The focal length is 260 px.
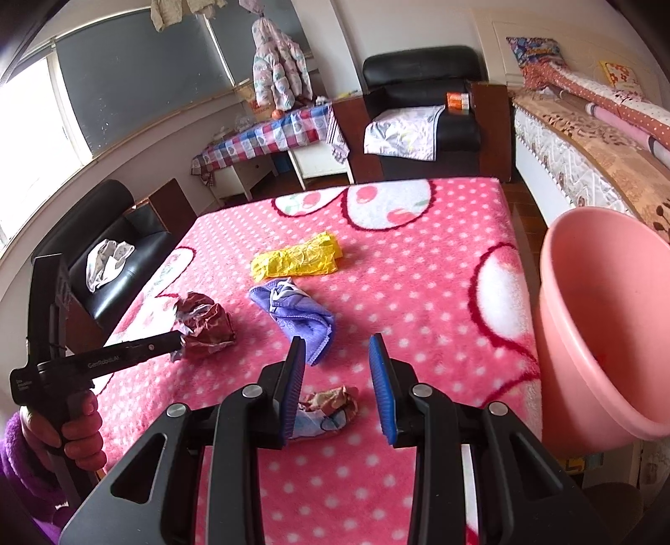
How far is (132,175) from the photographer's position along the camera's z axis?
4.133 ft

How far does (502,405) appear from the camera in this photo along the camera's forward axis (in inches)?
2.53

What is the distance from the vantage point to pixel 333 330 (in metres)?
0.176

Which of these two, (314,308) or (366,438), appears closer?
(366,438)

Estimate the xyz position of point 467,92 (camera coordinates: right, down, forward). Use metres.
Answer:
(0.780, -1.096, 1.103)

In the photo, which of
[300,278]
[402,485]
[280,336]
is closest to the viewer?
[402,485]

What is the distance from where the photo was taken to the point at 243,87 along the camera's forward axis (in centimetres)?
142.1

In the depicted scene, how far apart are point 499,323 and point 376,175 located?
138.6 centimetres

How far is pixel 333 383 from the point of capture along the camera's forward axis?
167 millimetres

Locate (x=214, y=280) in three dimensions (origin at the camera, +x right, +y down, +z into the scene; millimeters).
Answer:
(-156, 6, 303)

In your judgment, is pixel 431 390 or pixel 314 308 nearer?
pixel 431 390

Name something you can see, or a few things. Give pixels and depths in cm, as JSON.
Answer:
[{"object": "small crumpled brown-and-blue wrapper", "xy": [327, 409], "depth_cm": 13.9}]

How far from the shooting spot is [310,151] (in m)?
1.478

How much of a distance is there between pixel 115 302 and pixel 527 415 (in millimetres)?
1220

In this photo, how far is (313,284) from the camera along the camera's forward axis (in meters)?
0.245

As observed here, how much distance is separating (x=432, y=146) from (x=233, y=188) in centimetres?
154.4

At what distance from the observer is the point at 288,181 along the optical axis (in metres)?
1.933

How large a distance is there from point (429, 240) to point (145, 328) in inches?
14.64
